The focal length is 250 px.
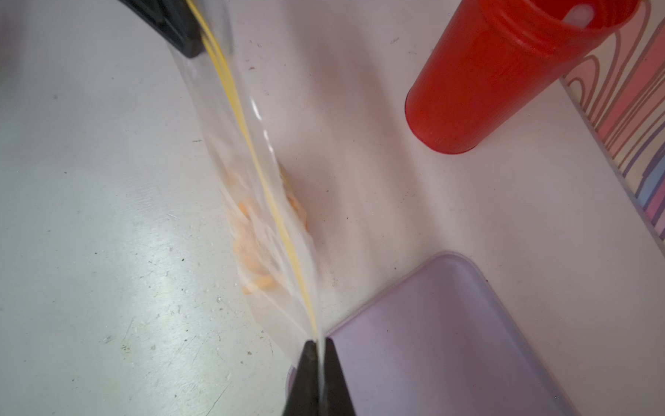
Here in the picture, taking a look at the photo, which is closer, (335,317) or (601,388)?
(335,317)

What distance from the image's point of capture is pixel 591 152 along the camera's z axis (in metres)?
0.35

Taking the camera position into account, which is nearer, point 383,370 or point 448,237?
point 383,370

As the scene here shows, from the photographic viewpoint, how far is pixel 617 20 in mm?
184

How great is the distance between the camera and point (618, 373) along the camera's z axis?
10.72 inches

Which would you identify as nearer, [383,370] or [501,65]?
[501,65]

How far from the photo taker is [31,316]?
0.21 m

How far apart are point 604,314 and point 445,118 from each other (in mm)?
272

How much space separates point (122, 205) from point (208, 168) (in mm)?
89

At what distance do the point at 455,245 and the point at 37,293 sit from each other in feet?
1.35

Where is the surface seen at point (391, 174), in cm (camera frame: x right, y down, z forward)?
(6.9, -3.7, 29.4)

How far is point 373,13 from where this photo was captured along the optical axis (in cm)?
35.3

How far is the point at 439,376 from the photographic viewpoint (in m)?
0.25

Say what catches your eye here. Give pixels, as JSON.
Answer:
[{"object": "yellow zip strip", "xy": [255, 150]}]

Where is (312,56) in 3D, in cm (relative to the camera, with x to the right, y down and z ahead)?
(-2.6, -18.0, 32.0)

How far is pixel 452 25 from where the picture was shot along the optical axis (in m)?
0.23

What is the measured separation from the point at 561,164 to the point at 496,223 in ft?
0.43

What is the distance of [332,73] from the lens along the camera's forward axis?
1.043ft
